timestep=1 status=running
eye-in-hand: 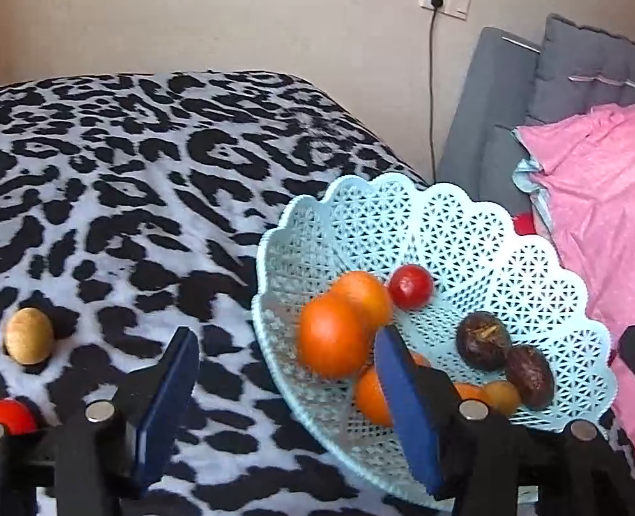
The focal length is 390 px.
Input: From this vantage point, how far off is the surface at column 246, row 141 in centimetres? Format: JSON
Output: {"result_cm": 35.5}
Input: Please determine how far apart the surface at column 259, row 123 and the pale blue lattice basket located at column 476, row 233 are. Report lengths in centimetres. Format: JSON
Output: {"result_cm": 24.4}
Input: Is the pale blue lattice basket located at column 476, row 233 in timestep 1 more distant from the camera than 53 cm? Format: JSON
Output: {"result": false}
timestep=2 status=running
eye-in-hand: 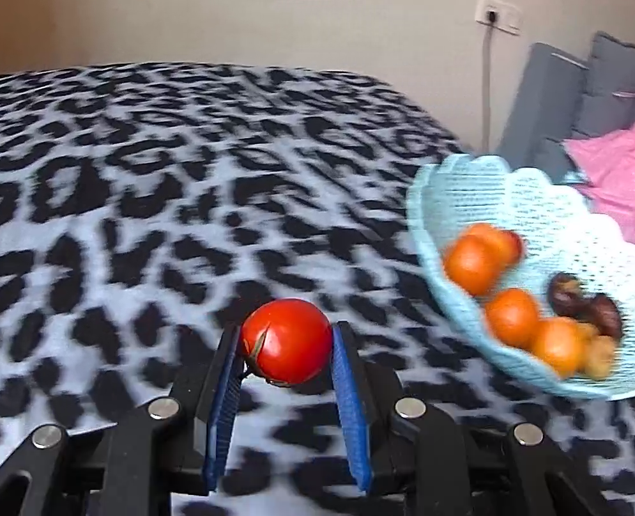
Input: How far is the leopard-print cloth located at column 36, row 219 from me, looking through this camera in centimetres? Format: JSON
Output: {"result_cm": 21.0}
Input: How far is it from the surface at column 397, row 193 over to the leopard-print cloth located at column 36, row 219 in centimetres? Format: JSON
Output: {"result_cm": 27.7}
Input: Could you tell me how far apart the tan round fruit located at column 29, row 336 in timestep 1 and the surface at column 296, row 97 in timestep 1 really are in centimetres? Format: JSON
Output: {"result_cm": 40.4}
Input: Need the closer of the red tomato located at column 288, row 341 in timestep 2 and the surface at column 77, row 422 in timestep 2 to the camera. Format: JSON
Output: {"result": "red tomato located at column 288, row 341 in timestep 2"}
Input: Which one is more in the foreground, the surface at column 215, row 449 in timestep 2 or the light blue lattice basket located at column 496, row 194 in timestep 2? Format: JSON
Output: {"result": "surface at column 215, row 449 in timestep 2"}
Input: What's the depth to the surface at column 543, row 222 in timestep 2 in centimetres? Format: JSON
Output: {"result_cm": 29.8}
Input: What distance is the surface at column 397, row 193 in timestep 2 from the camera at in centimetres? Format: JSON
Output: {"result_cm": 32.3}
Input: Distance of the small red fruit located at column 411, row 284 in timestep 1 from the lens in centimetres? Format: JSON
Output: {"result_cm": 23.7}
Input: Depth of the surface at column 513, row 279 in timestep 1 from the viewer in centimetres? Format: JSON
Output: {"result_cm": 25.8}
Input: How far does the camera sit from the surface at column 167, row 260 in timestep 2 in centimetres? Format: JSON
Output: {"result_cm": 21.9}
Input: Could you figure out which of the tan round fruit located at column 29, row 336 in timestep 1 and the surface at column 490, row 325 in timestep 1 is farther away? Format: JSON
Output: {"result": "surface at column 490, row 325 in timestep 1"}
